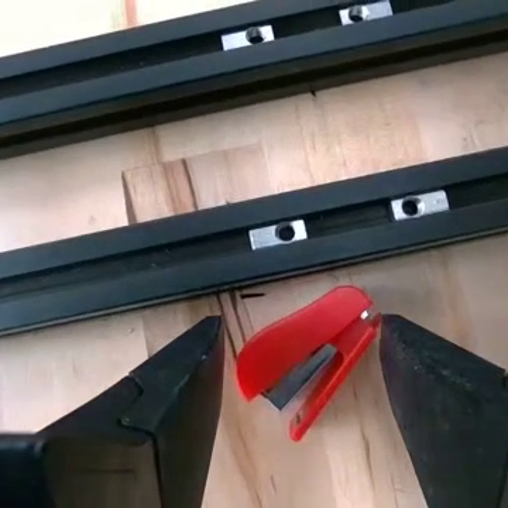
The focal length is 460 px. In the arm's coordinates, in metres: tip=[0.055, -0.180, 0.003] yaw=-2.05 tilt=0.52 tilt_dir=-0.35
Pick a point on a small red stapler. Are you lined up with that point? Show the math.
Small red stapler: at (308, 359)
Going straight down, the gripper lands at: (309, 331)
Offset right in the image ≈ 0.000 m
Offset up in the image ≈ -0.007 m
Image right, in the arm's axes = (cos(yaw), sin(yaw)) = (cos(-2.05), sin(-2.05)) = (-0.461, -0.887)
Image up, in the arm's axes = (-sin(yaw), cos(yaw)) = (0.887, -0.461)
Move = offset right × image right + offset up × image up = 0.000 × (-0.461, -0.887) + (-0.007) × (0.887, -0.461) = (-0.006, 0.003) m
Goal = tip + move = (0.055, -0.180) + (-0.006, 0.003) = (0.049, -0.177) m
Distance to move = √((-0.006)² + 0.003²) = 0.007 m
Lined up (within 0.02 m)? 0.007 < 0.02, so yes
